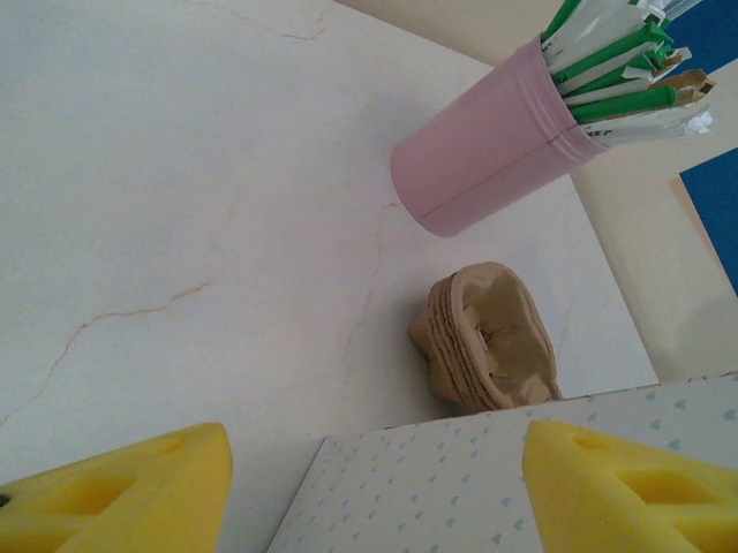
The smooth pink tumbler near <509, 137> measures 10 cm across.
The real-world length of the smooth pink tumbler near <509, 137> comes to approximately 15 cm.
